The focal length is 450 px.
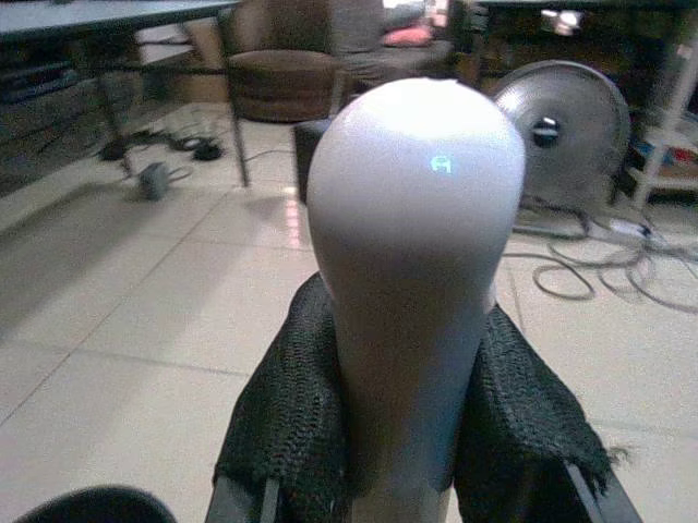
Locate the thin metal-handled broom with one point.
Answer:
[413,252]

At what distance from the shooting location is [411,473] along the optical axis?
6.7 cm

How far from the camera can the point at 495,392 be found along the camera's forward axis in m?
0.06

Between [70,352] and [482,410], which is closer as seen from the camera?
[482,410]

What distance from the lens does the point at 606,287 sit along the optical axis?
3.743ft

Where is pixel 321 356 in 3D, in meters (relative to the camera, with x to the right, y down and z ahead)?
(-0.004, 0.013, 0.062)

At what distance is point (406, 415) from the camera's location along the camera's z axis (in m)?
0.06

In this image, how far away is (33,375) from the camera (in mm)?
923

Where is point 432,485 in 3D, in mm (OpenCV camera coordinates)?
(13, 35, 70)

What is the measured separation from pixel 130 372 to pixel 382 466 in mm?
991

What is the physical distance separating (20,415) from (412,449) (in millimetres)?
1044

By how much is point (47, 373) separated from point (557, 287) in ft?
3.91

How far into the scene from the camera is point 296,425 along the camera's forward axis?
0.06 metres

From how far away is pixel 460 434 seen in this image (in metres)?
0.07

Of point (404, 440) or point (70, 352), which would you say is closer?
point (404, 440)

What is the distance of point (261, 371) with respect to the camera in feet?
0.21

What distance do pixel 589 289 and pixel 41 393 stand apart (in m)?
1.26
